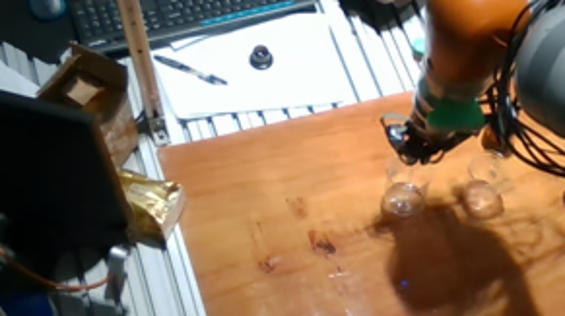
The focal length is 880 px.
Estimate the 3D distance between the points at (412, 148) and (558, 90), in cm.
49.7
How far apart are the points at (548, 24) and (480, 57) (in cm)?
14.0
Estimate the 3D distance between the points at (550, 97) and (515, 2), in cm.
17.6
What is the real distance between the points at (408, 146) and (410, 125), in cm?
5.6
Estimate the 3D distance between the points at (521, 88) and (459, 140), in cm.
40.9
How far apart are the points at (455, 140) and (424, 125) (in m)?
0.104
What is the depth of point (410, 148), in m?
1.375
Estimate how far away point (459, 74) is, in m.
1.111
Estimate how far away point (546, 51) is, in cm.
91.7
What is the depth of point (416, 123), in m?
1.295
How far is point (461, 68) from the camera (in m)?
1.092
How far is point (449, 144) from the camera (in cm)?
137.7
